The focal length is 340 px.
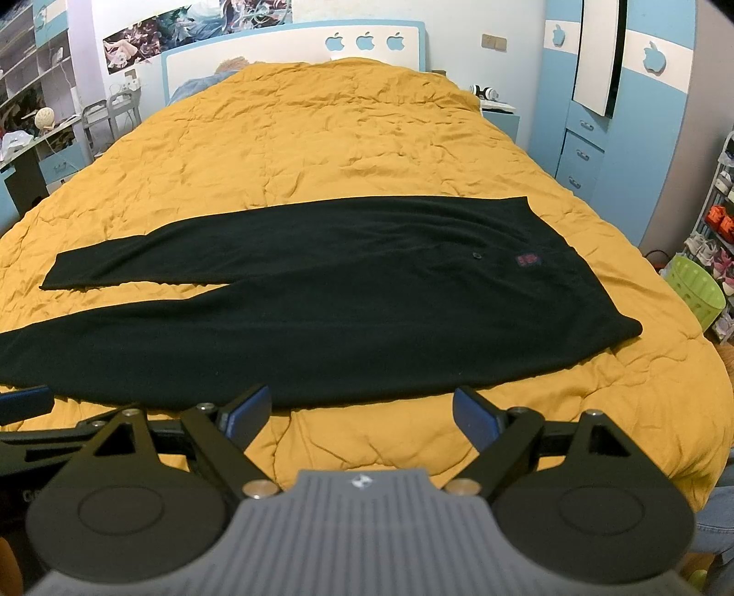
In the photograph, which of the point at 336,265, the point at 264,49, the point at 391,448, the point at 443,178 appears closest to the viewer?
the point at 391,448

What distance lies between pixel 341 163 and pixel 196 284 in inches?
18.26

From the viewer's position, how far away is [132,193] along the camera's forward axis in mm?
698

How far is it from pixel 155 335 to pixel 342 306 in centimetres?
24.9

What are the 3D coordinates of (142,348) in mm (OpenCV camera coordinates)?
(-274, 52, 373)

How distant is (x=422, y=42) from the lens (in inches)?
58.89

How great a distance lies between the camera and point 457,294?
1.497 feet

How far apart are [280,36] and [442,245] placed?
1.772m

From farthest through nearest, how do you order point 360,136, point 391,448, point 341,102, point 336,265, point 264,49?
point 264,49
point 341,102
point 360,136
point 336,265
point 391,448

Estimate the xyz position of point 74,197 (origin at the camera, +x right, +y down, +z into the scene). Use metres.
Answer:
(-0.797, -0.308, 0.679)

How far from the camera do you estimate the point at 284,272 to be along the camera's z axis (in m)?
0.476

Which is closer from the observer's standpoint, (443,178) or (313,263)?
(313,263)

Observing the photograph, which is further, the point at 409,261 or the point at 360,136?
the point at 360,136

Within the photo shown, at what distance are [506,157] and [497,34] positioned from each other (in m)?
1.487

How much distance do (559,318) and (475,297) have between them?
127 mm

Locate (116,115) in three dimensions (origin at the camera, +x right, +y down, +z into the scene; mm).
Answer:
(-1334, -1056, 1317)

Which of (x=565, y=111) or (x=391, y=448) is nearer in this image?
(x=391, y=448)

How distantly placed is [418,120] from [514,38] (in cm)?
138.2

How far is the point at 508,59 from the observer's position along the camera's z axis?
5.219 feet

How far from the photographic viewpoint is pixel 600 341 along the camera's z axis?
38.7cm

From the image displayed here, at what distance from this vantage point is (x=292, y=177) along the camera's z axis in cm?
72.3

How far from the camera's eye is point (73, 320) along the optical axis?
39.0 centimetres

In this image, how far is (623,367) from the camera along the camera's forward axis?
363 millimetres
